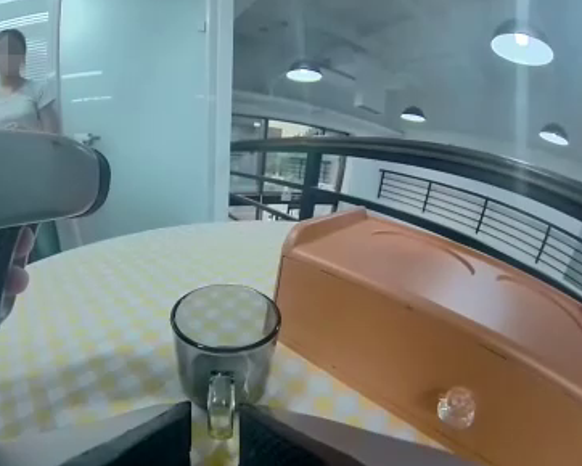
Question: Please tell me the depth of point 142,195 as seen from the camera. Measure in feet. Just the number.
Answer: 4.6

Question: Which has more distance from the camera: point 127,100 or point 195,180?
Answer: point 195,180

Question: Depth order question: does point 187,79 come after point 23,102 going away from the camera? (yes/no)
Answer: yes

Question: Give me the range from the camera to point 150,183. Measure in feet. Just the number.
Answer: 4.7

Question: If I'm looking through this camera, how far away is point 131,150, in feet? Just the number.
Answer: 4.3

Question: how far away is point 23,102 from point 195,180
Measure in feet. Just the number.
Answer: 3.6

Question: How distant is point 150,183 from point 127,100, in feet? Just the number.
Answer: 1.8

